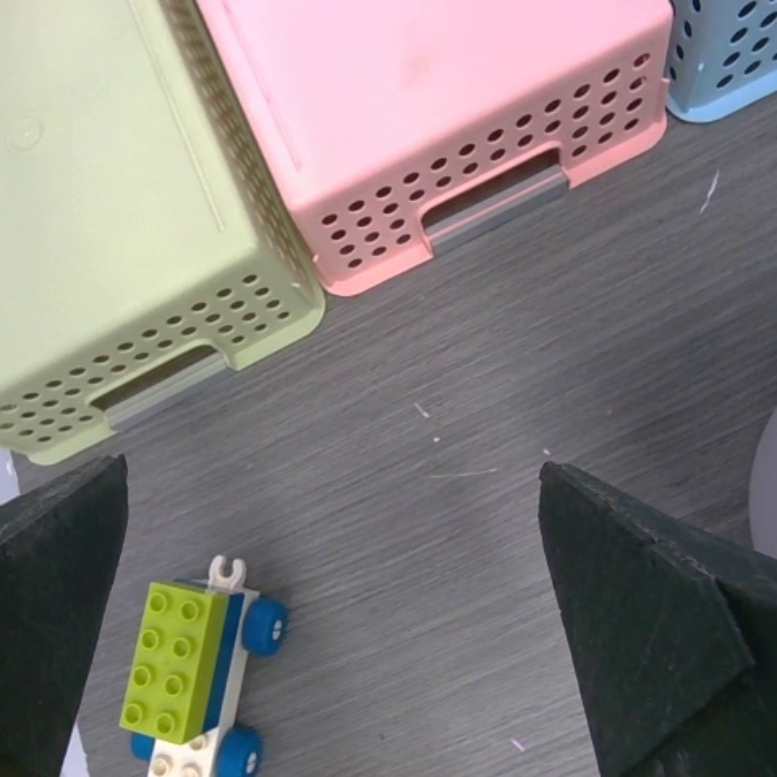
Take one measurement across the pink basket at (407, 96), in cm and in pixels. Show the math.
Physical span ≈ 20.6 cm
Edge pixels: (261, 148), (648, 148)
Apparent span = 648 - 261 = 387 px
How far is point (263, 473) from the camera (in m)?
0.387
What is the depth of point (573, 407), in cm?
35.2
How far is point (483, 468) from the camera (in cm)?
35.6
